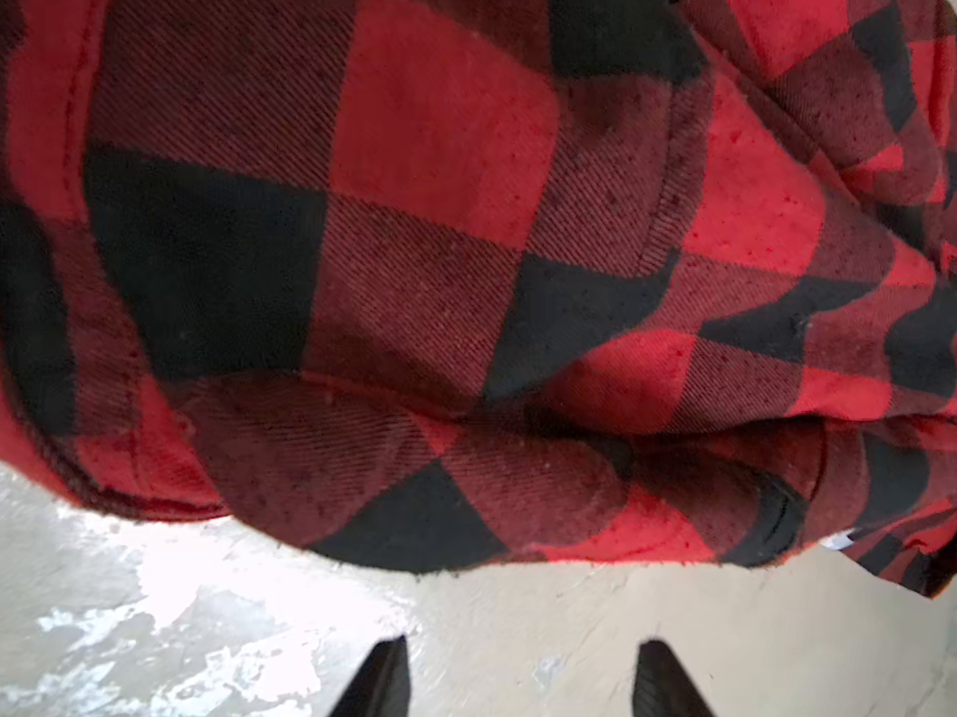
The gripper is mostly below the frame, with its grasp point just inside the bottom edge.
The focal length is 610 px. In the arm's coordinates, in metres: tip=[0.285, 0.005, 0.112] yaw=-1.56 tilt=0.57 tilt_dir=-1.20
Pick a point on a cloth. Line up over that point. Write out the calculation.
Cloth: at (431, 185)
Going straight down, the gripper lands at: (416, 539)
Error right in the image ≈ 0.009 m
Error up in the image ≈ 0.068 m
Image right, in the arm's axes = (cos(yaw), sin(yaw)) = (cos(-1.56), sin(-1.56)) = (0.011, -1.000)
Image up, in the arm's axes = (-sin(yaw), cos(yaw)) = (1.000, 0.011)
Move = error right × image right + error up × image up = 0.009 × (0.011, -1.000) + 0.068 × (1.000, 0.011) = (0.068, -0.008) m
Target = tip + move = (0.285, 0.005) + (0.068, -0.008) = (0.353, -0.003) m
Distance to move = √(0.068² + (-0.008)²) = 0.068 m
Already lined up (within 0.02 m)? 0.068 ≥ 0.02, so no
